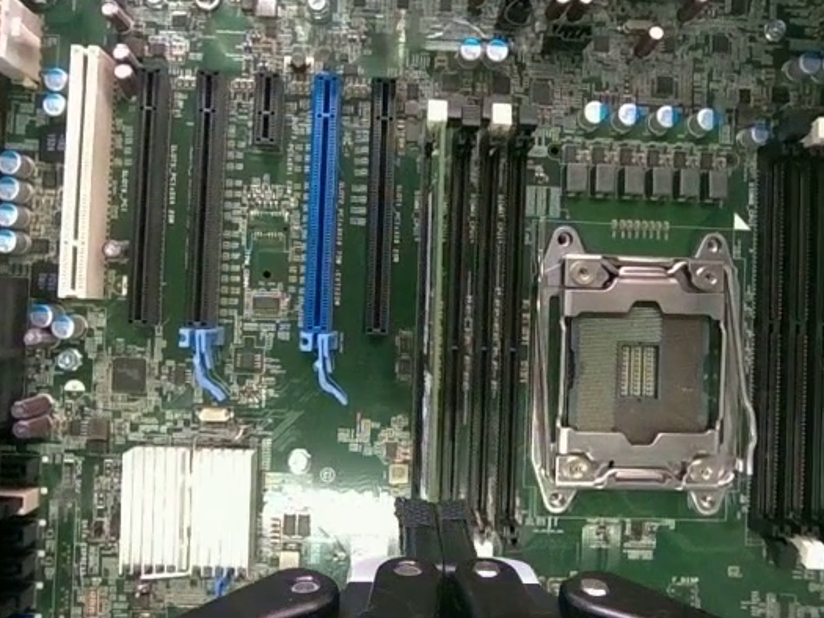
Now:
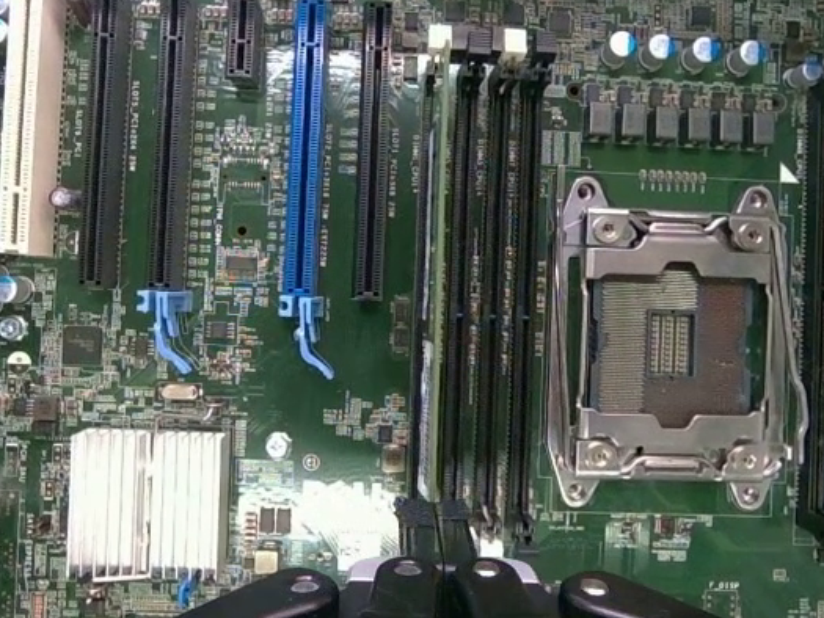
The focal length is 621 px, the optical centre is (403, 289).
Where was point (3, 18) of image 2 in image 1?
[62, 93]
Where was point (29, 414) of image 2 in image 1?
[83, 434]
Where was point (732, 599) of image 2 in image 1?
[692, 592]
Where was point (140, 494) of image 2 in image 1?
[181, 503]
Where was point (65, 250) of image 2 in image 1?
[113, 292]
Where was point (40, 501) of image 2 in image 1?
[93, 509]
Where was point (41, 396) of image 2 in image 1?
[94, 418]
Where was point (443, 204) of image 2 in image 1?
[441, 251]
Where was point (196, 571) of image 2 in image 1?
[230, 570]
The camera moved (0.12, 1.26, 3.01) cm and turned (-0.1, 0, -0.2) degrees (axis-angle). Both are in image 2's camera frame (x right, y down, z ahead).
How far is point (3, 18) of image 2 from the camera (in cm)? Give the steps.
Match in image 1: (62, 93)
Lens distortion: small
Without the rotation = (62, 93) rotated by (0.1, 0, 0.2) degrees = (62, 91)
Shift in y = 91 - 18 = 73 px
Pixels from centre = 91 - 289 = -198 px
Depth = (focal length · move down - pixels from centre · move ahead) / shift = (621 · 1.26 - (-198) · 3.01) / 73 = (782.46 - (-595.98)) / 73 = 1378.44 / 73 = 18.9 cm
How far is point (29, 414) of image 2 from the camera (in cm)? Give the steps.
Match in image 1: (83, 434)
Lens distortion: small
Without the rotation = (83, 434) rotated by (0.1, 0, 0.2) degrees = (83, 432)
Shift in x = 83 - 29 = 54 px
Pixels from centre = 83 - 403 = -320 px
Depth = (focal length · move right - pixels from centre · move ahead) / shift = (621 · 0.12 - (-320) · 3.01) / 54 = (74.52 - (-963.2)) / 54 = 1037.72 / 54 = 19.2 cm
